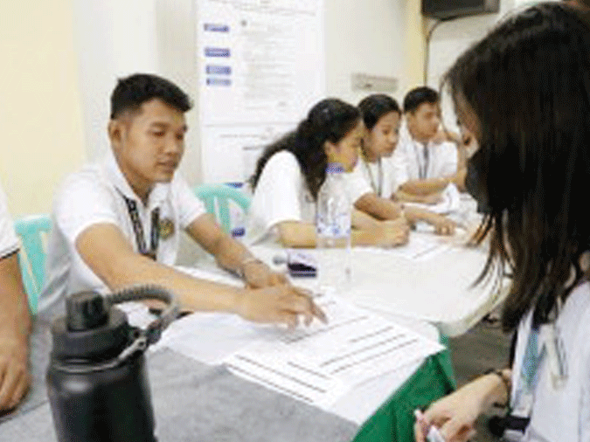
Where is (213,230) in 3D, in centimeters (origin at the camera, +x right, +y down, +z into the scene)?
(-27, 3, 183)

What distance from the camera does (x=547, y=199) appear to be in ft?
2.34

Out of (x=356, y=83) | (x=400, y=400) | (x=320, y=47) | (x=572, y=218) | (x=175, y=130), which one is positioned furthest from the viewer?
(x=356, y=83)

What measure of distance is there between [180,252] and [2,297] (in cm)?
128

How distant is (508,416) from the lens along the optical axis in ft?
2.86

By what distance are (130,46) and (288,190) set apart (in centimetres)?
117

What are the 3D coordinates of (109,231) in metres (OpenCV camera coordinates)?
(-0.46, 0.03, 1.33)

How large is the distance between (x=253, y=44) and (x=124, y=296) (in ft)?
8.39

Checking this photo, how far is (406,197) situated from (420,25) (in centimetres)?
229

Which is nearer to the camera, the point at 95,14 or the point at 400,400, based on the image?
the point at 400,400

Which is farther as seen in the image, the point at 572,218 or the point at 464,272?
the point at 464,272

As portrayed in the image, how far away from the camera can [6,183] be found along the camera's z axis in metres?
1.94

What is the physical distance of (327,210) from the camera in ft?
7.10

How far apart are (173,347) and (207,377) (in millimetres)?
163

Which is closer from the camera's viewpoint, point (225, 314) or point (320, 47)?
point (225, 314)

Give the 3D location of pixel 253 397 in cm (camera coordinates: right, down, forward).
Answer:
(-6, 27, 82)

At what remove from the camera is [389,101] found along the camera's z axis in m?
2.82

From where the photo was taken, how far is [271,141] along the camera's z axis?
305 centimetres

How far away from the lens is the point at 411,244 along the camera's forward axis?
1988 mm

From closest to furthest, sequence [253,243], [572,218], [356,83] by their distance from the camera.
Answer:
[572,218] < [253,243] < [356,83]

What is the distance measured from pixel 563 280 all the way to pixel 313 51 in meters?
2.79

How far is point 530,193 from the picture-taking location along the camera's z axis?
2.36 ft

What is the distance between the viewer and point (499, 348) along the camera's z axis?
2.92 m
